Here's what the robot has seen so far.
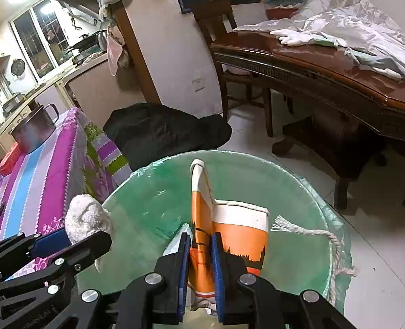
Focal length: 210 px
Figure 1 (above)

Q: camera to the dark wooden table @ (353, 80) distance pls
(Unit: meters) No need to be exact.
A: Maybe 0.29 m.
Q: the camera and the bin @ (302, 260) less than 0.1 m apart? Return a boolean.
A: false
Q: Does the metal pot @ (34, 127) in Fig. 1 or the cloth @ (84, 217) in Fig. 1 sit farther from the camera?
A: I'd go with the metal pot.
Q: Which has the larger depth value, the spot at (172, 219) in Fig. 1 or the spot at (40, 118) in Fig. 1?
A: The spot at (40, 118) in Fig. 1 is the more distant one.
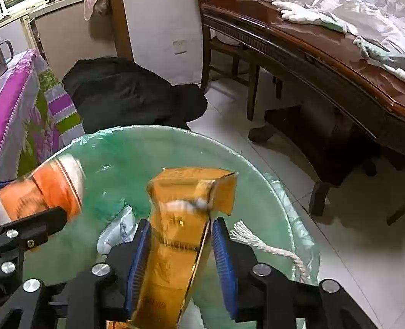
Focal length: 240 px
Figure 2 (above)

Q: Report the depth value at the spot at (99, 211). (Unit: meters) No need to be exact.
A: Roughly 0.27 m.
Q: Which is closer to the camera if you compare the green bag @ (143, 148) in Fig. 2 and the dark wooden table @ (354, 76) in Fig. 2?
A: The green bag is closer.
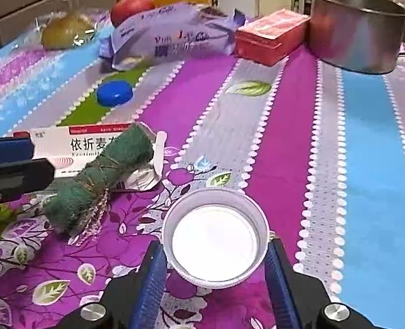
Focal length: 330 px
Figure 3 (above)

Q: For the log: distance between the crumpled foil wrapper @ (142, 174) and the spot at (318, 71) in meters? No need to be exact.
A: About 0.27 m, straight-line.
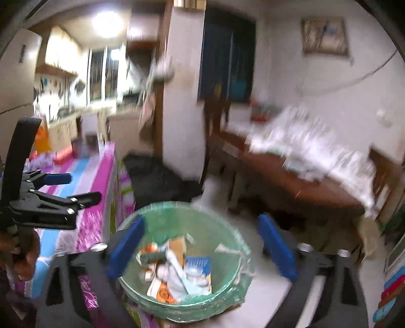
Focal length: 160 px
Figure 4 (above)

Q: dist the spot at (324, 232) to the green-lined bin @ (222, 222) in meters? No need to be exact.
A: Straight line: 1.45 m.
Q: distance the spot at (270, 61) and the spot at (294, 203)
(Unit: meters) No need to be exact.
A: They're about 2.07 m apart.
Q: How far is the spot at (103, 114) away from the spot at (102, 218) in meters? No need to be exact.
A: 2.95 m
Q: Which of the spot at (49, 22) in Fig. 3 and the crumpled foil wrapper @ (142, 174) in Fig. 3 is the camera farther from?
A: The spot at (49, 22) in Fig. 3 is farther.
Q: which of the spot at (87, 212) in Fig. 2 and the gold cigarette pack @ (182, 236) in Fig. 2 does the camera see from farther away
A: The spot at (87, 212) in Fig. 2 is more distant.
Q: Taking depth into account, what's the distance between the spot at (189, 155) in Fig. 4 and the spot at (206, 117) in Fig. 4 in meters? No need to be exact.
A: The distance is about 0.46 m.
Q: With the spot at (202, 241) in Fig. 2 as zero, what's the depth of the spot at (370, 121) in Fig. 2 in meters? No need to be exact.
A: I'd say 0.19 m.
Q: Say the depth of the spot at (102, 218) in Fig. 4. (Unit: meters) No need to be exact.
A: About 0.29 m from the camera.
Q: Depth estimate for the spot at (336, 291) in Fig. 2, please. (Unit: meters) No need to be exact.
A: Depth: 0.07 m.
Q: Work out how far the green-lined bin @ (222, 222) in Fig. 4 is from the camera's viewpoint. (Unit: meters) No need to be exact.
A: Somewhere near 0.32 m.
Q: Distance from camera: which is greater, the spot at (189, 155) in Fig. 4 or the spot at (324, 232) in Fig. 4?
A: The spot at (189, 155) in Fig. 4 is farther.
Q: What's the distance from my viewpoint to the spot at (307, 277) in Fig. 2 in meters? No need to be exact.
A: Approximately 0.13 m.
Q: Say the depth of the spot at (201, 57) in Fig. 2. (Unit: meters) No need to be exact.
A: Approximately 1.53 m.
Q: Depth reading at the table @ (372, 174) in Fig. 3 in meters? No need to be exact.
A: Approximately 0.24 m.
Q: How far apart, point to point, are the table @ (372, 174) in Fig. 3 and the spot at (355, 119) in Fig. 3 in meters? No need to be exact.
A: About 0.08 m apart.
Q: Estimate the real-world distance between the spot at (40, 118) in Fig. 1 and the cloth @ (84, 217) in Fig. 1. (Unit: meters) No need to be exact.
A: Just about 0.53 m.
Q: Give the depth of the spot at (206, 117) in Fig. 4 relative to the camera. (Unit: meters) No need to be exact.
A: It's 1.50 m away.
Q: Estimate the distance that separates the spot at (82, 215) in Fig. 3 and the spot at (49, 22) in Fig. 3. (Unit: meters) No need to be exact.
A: Looks like 0.48 m.
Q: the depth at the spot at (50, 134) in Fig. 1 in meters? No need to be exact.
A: The camera is 0.49 m from the spot at (50, 134) in Fig. 1.
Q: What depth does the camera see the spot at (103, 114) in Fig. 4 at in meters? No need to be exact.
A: I'd say 2.41 m.
